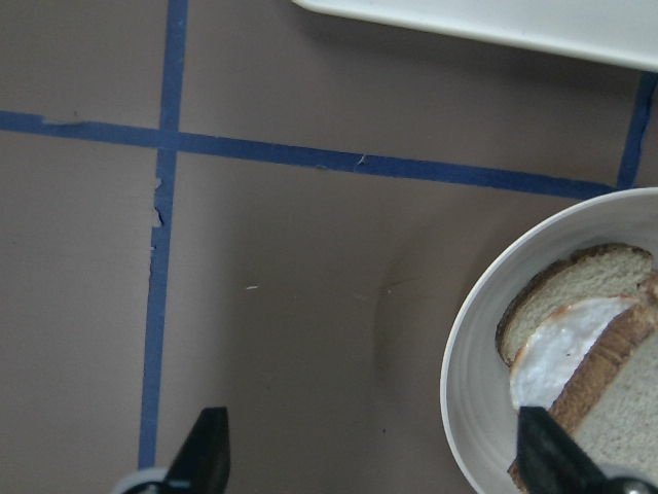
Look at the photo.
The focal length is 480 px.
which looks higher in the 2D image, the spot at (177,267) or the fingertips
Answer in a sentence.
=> In the 2D image, the spot at (177,267) appears higher than the fingertips.
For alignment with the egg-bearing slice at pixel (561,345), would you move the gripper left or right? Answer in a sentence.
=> In this image, the egg-bearing slice at pixel (561,345) sits on the gripper's right.
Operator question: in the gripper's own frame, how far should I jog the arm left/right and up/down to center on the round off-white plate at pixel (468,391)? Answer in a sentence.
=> Aligning the claw with the round off-white plate at pixel (468,391) in the gripper's frame takes 60 millimetres right and 30 millimetres down.
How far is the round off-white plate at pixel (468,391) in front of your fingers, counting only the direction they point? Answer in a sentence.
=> Measured along the approach axis, the fingertips are short of the round off-white plate at pixel (468,391) by 94 millimetres.
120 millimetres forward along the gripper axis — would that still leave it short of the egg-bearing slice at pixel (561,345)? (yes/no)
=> no
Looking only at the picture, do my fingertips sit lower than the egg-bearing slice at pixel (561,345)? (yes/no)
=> Yes.
